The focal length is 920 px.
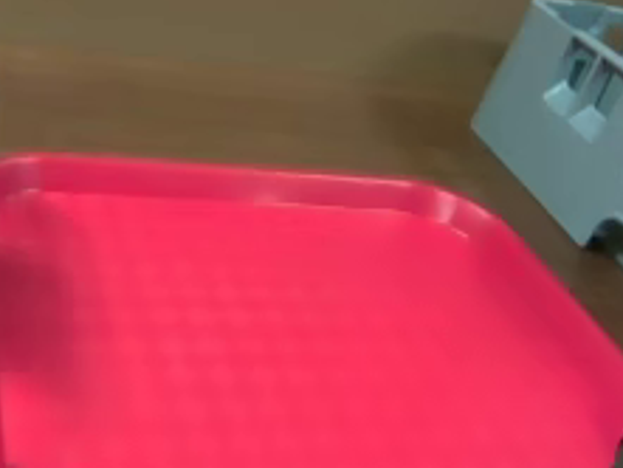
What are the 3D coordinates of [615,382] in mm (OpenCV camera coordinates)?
(134, 65, 444)

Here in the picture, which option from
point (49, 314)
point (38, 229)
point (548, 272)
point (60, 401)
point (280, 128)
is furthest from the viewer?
point (280, 128)

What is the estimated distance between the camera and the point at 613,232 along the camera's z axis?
21.92 inches

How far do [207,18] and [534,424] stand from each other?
356 millimetres

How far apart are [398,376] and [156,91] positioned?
10.66 inches

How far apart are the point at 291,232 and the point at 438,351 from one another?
3.93 inches

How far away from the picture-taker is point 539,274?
496 millimetres

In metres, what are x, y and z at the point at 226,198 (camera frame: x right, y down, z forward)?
(-0.047, -0.019, 0.493)

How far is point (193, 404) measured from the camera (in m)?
0.359

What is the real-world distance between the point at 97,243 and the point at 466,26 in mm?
388

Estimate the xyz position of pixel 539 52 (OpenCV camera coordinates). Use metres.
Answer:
(0.143, -0.117, 0.604)

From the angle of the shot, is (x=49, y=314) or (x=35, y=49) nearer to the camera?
(x=49, y=314)

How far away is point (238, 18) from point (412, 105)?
0.470 ft

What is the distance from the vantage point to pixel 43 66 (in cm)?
56.9

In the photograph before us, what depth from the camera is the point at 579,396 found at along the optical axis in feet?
1.443

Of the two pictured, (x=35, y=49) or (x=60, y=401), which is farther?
(x=35, y=49)

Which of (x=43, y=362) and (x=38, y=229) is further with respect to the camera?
(x=38, y=229)

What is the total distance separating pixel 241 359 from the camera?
390 millimetres

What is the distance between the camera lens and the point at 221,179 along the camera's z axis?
491 millimetres

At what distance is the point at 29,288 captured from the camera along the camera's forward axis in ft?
1.260

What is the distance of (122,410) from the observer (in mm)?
344

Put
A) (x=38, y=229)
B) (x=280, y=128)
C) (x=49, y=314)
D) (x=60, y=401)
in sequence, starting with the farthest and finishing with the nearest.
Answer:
(x=280, y=128), (x=38, y=229), (x=49, y=314), (x=60, y=401)
